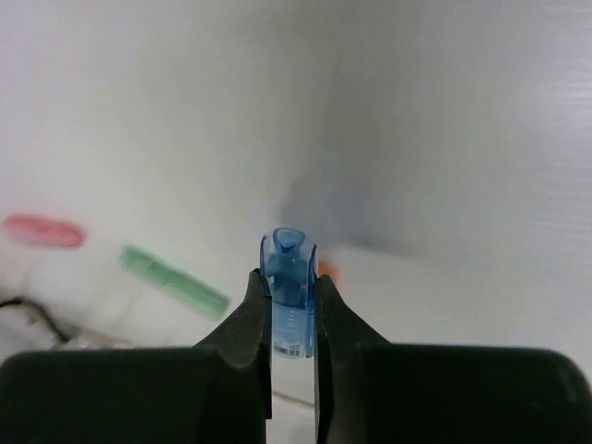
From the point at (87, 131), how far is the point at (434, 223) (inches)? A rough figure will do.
about 7 inches
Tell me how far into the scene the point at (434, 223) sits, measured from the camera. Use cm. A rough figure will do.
about 14 centimeters
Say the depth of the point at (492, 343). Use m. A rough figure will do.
about 0.19 meters
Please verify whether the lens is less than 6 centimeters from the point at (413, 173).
no
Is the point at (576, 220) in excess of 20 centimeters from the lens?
no
